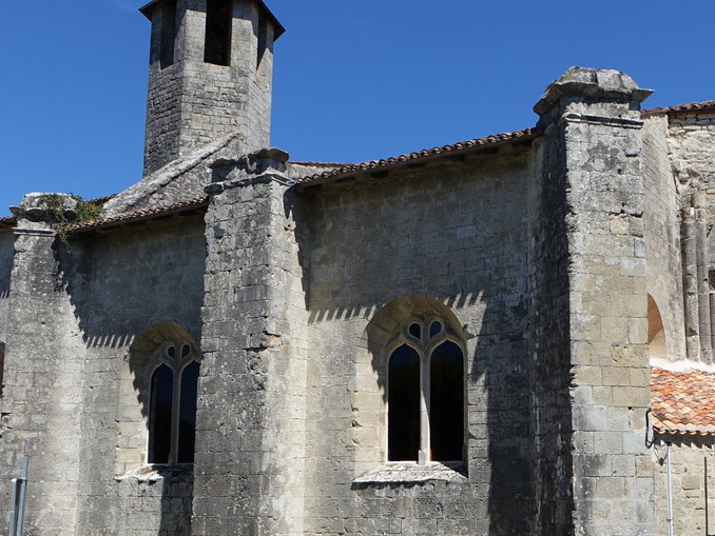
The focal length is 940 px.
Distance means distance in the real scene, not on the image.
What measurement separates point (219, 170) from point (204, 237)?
1.65 metres

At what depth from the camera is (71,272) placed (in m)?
17.4

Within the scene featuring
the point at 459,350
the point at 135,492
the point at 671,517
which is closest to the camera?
the point at 671,517

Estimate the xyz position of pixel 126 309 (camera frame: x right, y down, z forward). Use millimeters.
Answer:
(-4014, 730, 16773)

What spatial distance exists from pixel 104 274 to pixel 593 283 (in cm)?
951

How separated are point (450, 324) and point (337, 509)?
310 centimetres

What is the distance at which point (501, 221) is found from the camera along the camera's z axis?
41.9ft

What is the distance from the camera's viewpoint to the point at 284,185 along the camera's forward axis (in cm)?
1423

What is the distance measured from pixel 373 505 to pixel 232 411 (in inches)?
96.8

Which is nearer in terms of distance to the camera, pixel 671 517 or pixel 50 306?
pixel 671 517

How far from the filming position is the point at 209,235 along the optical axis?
1462 cm

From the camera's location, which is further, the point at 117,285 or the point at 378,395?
the point at 117,285

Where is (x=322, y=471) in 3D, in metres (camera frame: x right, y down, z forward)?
(-0.52, 2.97, 13.68)

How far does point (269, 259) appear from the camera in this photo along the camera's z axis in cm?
1380

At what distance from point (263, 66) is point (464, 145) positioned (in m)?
11.2

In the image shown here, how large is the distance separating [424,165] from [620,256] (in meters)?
3.39

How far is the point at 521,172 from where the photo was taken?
12.8 meters

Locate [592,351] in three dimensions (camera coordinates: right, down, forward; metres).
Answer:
(2.78, 0.98, 11.00)

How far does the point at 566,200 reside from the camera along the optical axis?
11.4 meters

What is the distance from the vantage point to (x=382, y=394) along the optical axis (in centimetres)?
1380

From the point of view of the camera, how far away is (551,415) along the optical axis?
11.2 metres

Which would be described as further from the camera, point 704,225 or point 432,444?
point 704,225

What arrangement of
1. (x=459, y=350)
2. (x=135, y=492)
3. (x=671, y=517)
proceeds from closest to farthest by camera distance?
(x=671, y=517) < (x=459, y=350) < (x=135, y=492)
